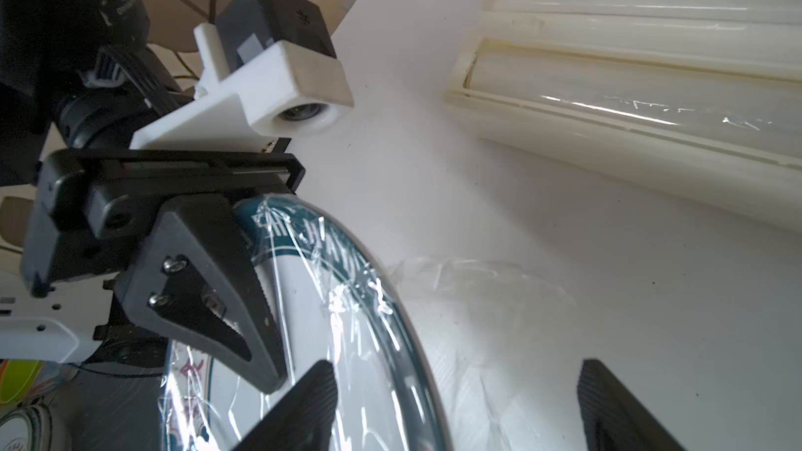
Measured only along the gripper's pointing direction, how far away from the fingertips is the plastic wrap seen at [332, 300] in inches? A rough figure will do. 1
Must the jaws be moved left so they line up with the plastic wrap seen at [332, 300]? Yes
